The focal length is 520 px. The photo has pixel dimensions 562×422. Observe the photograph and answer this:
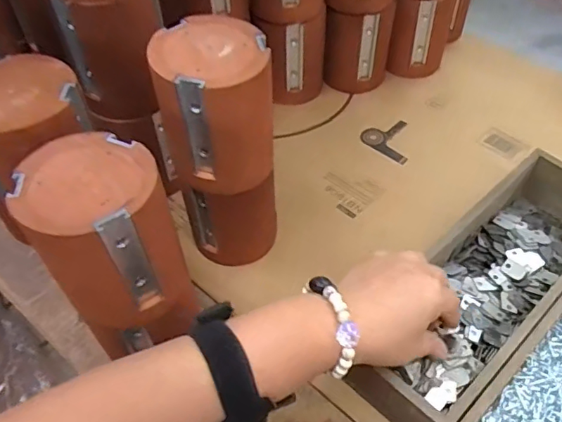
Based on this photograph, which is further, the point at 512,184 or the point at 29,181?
the point at 512,184

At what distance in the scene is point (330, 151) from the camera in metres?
0.56

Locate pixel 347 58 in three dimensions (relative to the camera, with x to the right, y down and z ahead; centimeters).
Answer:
(7.6, -17.0, 59.9)

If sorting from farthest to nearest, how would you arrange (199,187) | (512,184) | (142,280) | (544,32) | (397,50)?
(544,32) > (397,50) > (512,184) > (199,187) > (142,280)

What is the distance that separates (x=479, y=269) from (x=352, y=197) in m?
0.15

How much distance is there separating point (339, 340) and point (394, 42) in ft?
1.40

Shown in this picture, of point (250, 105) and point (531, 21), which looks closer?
point (250, 105)

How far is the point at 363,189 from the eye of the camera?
21.07 inches

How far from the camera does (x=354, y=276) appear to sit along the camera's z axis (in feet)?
1.10

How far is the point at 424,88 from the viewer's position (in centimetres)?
62.5

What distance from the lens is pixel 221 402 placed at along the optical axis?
0.28 metres

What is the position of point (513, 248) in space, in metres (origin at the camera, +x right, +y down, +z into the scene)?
(0.207, 0.033, 0.441)

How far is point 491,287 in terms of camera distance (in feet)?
1.37

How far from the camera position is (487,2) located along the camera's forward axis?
740mm

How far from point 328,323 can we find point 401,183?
28.6cm

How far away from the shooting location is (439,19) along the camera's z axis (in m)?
0.60

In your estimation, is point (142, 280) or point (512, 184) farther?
point (512, 184)

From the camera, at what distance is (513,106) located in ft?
1.97

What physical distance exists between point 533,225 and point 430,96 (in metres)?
0.22

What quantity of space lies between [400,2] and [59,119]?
39.5 cm

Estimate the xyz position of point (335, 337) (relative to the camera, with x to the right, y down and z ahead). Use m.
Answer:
(0.032, 0.074, 0.290)

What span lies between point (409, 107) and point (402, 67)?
55 millimetres

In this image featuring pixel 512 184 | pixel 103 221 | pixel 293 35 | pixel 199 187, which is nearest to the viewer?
pixel 103 221
